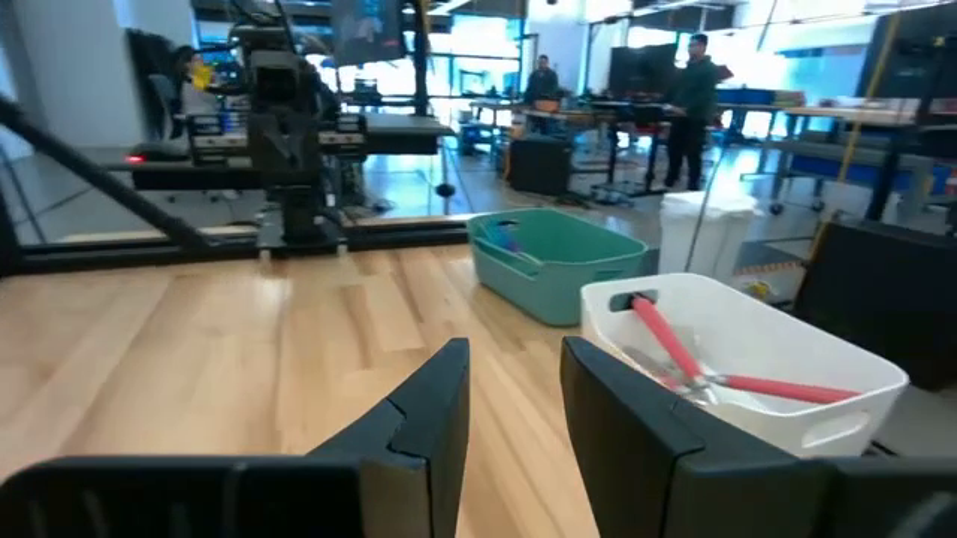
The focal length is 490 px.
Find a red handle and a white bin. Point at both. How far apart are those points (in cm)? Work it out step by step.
Red handle: pixel (643, 305), depth ≈ 44.1 cm
White bin: pixel (728, 214), depth ≈ 219.8 cm
Offset in the image plane ≈ 104.6 cm
Depth offset = 219.8 - 44.1 = 175.7 cm
Distance = √(offset in the image plane² + depth offset²) = √(104.6² + 175.7²) = 204.5 cm
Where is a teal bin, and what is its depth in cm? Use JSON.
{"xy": [557, 245], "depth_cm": 66.5}
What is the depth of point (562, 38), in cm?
489.7
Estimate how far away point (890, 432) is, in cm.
164.5
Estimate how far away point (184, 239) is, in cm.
66.0
